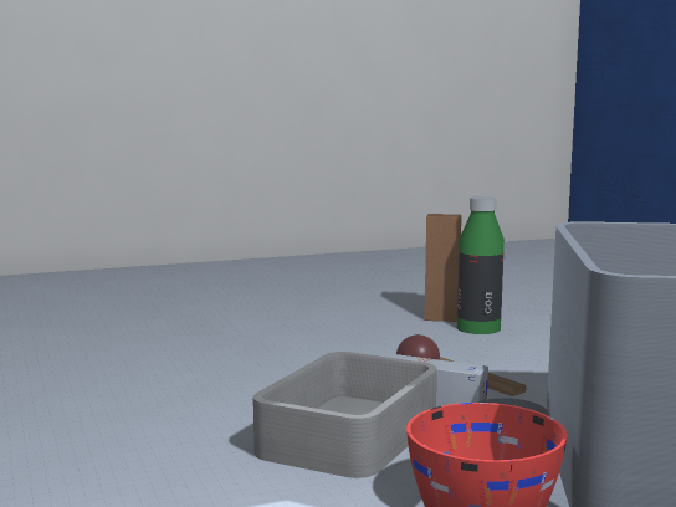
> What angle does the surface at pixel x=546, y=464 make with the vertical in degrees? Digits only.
6
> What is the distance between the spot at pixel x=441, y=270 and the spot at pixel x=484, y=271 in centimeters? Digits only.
7.2
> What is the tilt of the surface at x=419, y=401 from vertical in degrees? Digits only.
0
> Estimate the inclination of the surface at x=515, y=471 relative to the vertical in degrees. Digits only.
6
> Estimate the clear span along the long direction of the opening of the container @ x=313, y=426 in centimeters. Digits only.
13.4
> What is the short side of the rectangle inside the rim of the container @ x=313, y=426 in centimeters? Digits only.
9.1
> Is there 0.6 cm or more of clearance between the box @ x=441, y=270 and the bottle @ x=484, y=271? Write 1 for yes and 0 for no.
1
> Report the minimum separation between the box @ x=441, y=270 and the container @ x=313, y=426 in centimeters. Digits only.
29.6
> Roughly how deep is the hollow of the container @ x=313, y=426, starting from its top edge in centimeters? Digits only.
4.0
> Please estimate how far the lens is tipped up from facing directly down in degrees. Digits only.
79
